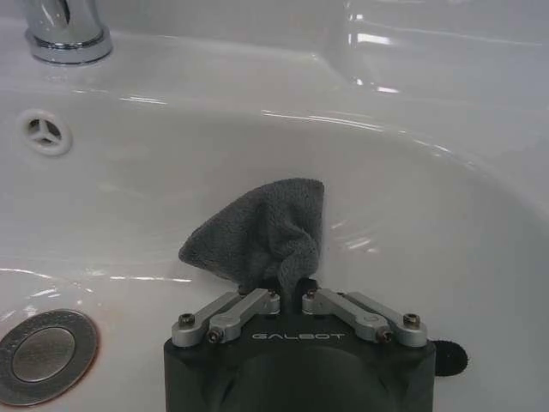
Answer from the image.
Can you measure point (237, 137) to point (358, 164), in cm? 8.0 cm
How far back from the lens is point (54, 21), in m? 0.209 m
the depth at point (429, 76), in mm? 263 mm
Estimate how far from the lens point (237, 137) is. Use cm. 21.4 cm
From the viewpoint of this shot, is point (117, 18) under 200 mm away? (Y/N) N
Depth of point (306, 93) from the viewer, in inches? 9.3 in
